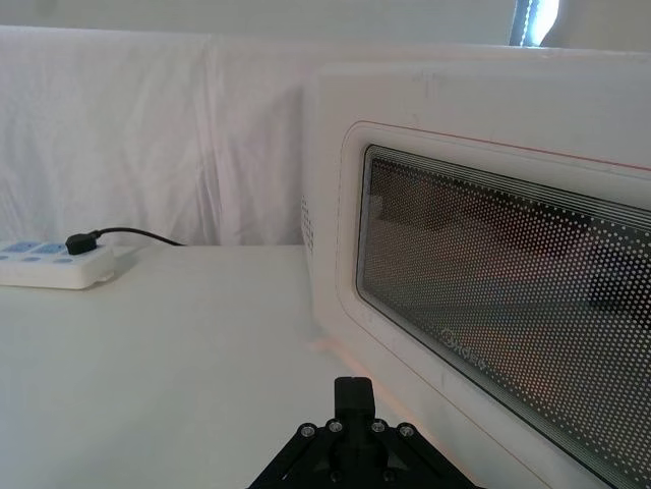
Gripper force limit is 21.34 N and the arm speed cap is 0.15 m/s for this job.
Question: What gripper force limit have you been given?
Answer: My gripper force limit is 21.34 N.

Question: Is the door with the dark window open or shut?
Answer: It is shut.

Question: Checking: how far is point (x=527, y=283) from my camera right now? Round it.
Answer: From where the picture was taken, point (x=527, y=283) is about 19 cm away.

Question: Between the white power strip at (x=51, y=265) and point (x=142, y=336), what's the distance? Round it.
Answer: The straight-line distance between the white power strip at (x=51, y=265) and point (x=142, y=336) is 17 cm.

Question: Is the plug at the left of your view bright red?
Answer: No, the plug is black.

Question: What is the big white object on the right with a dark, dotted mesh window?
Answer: It is a microwave oven.

